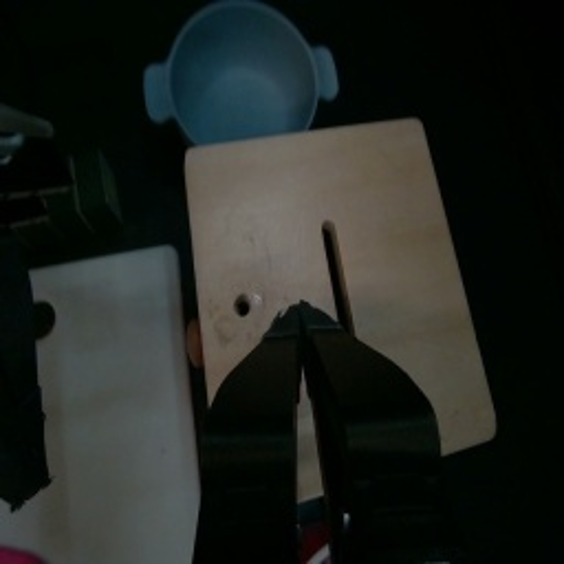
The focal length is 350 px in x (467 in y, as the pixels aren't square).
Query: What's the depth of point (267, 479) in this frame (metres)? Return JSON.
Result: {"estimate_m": 0.072}
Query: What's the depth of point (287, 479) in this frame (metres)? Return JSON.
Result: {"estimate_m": 0.072}
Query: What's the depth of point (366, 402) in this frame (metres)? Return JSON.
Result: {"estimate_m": 0.077}
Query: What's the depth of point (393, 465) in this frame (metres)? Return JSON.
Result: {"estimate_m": 0.071}
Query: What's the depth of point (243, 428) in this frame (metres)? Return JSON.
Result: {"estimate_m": 0.073}
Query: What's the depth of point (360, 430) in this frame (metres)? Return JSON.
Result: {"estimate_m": 0.072}
